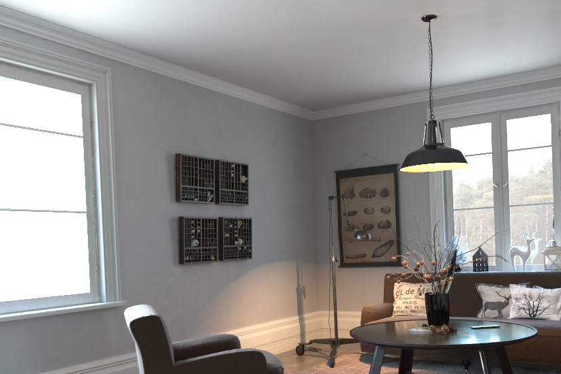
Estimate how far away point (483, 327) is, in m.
4.413
